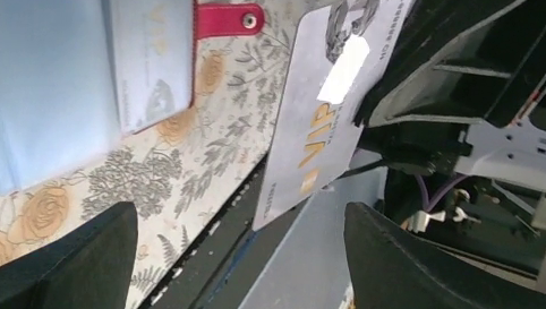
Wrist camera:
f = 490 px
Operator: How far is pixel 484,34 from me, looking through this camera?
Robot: 20.1 centimetres from the camera.
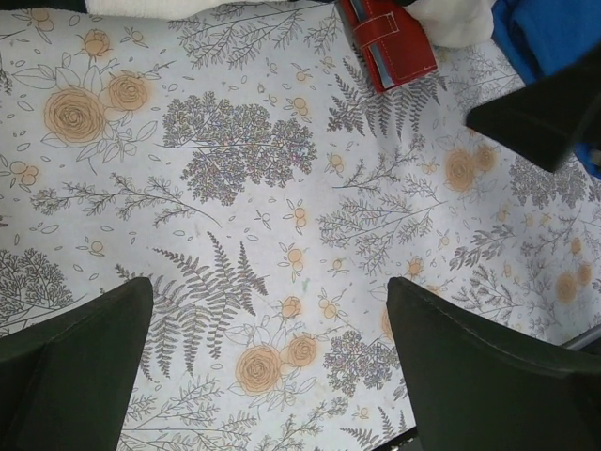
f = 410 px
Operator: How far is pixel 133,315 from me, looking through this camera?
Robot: 12.5 centimetres from the camera.
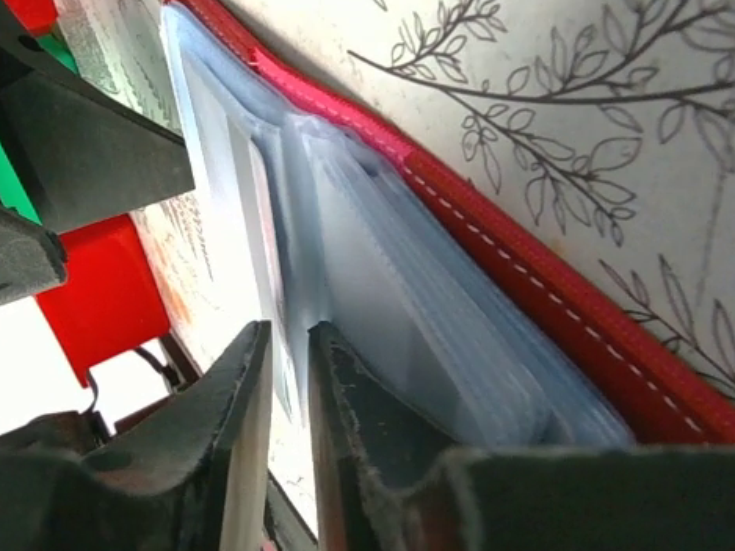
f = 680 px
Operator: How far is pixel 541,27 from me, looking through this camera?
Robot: 7.1 centimetres from the camera.
